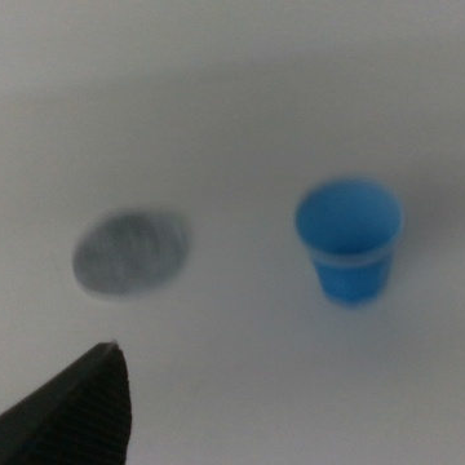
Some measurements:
Width of the mat greater than 20 cm? True or false?
False.
For my depth test, please say which of the mat and the cup is the farther object.
The mat.
Tell me if the cup would slide into a 20 cm opening without touching the sides. True or false?
True.
I'd like to know the distance between the cup seen at (349, 239) and the mat seen at (131, 251). In centimetres, please.
About 17.8 cm.
